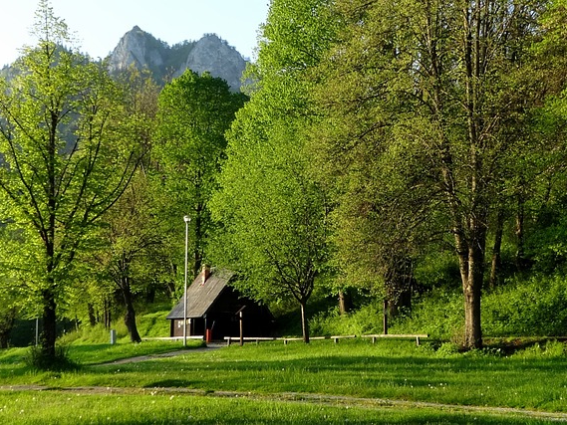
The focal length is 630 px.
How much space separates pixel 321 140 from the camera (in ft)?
71.4

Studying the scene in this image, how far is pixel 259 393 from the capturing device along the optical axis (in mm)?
13133

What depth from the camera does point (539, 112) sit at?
764 inches

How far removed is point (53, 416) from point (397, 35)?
588 inches

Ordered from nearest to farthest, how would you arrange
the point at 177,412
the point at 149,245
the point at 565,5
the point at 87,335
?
1. the point at 177,412
2. the point at 565,5
3. the point at 149,245
4. the point at 87,335

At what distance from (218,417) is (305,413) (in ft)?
4.36

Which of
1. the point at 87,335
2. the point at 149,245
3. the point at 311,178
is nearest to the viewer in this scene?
the point at 311,178

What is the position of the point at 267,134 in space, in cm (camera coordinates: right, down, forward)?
(-87, -422, 3416)

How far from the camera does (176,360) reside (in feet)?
74.1

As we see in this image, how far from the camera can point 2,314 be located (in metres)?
73.4

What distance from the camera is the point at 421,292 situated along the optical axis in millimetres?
32463

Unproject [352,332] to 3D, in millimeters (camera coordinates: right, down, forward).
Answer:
(3418, 6001, 31247)

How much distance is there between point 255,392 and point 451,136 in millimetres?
10088

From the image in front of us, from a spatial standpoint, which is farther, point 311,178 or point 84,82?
point 311,178

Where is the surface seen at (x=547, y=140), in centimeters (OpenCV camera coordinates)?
(776, -211, 1845)

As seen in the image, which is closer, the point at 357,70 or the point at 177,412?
the point at 177,412

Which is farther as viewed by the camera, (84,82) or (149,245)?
(149,245)

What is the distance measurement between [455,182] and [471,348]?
17.0 ft

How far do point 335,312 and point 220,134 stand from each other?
17.0 m

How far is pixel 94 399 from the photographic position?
41.5ft

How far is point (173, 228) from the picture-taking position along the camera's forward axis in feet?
142

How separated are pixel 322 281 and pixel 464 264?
476 inches

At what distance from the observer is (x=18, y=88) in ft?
67.4
